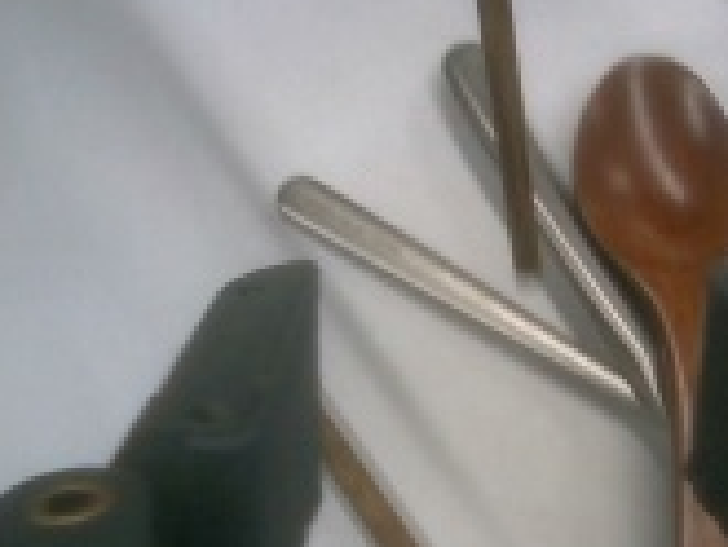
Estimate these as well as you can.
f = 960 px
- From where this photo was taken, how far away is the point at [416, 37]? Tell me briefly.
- Around 27.3 cm.
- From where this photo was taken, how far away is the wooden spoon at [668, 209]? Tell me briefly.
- Around 21.3 cm.
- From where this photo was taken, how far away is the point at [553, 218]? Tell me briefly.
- Around 23.0 cm.
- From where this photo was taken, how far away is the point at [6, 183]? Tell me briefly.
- Around 26.5 cm.
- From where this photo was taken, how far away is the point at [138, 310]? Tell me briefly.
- Around 24.0 cm.
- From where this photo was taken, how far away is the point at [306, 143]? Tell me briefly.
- Around 25.9 cm.
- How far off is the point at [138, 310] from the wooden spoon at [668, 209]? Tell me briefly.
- 12.9 cm
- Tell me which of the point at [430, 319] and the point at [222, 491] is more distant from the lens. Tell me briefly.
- The point at [430, 319], it's more distant.
